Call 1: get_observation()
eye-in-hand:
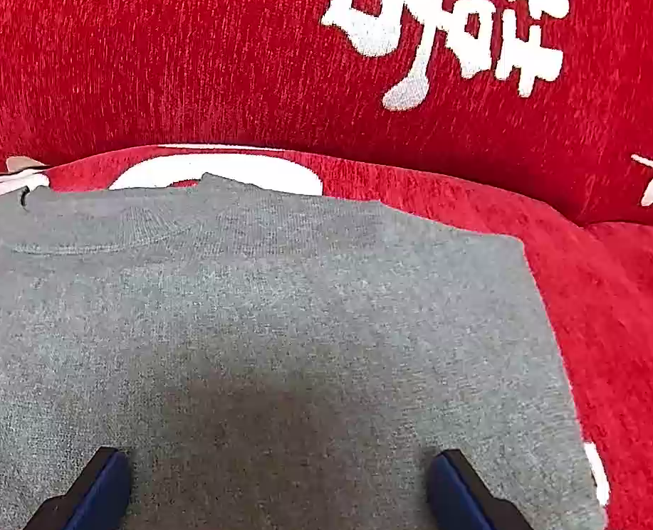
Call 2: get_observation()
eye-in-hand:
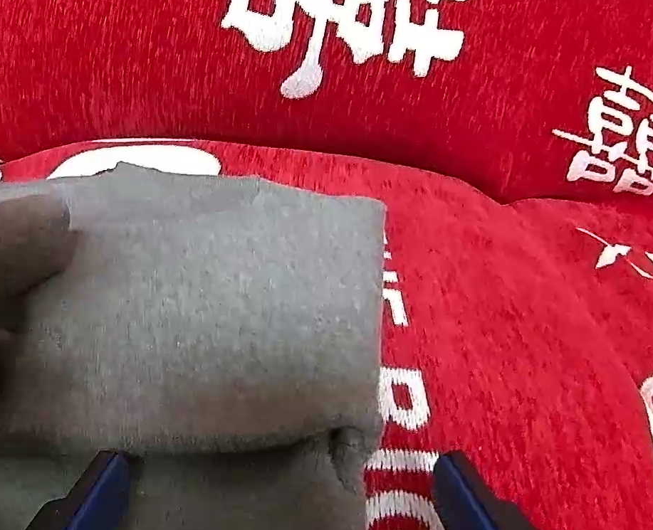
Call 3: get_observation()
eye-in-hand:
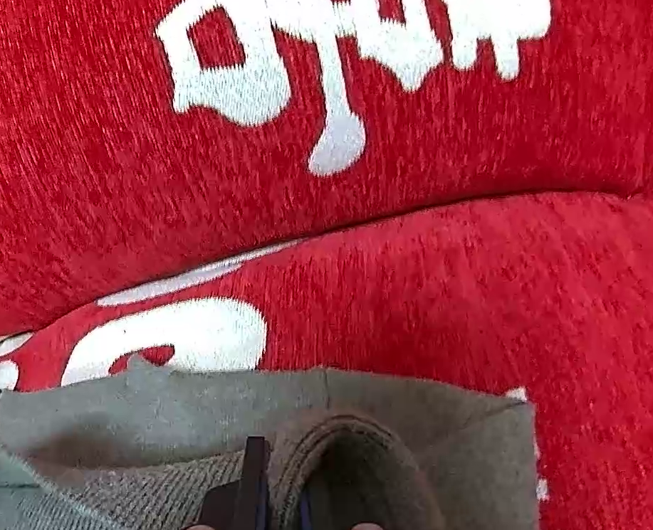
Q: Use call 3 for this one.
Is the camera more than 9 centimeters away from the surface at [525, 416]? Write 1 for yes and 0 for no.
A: 1
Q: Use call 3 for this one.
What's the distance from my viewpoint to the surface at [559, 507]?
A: Somewhere near 11.6 centimeters.
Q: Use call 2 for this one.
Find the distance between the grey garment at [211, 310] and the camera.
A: It's about 16.1 centimeters away.
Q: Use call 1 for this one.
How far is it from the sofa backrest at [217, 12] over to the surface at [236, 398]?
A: Looks like 24.5 centimeters.
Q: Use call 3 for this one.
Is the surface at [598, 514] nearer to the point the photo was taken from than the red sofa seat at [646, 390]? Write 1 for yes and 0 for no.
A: 1
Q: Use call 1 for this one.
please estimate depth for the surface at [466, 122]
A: Somewhere near 30.8 centimeters.
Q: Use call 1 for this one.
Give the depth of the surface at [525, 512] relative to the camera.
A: Maybe 9.9 centimeters.
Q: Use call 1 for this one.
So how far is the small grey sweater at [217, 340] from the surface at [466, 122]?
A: Around 25.5 centimeters, point to point.
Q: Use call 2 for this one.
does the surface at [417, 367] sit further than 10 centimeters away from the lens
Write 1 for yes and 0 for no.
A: 1
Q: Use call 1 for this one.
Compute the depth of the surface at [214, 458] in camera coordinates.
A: I'd say 11.0 centimeters.
